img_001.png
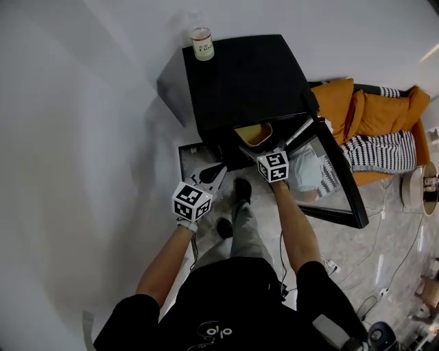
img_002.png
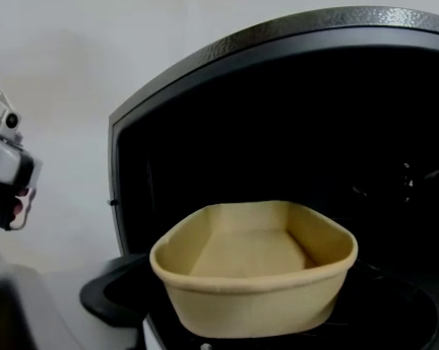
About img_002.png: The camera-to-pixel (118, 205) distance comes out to 0.17 m.
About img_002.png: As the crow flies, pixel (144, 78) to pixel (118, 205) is 0.60 m.
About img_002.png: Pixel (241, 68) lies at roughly 0.08 m from the camera.
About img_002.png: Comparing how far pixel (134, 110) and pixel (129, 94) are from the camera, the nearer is pixel (134, 110).
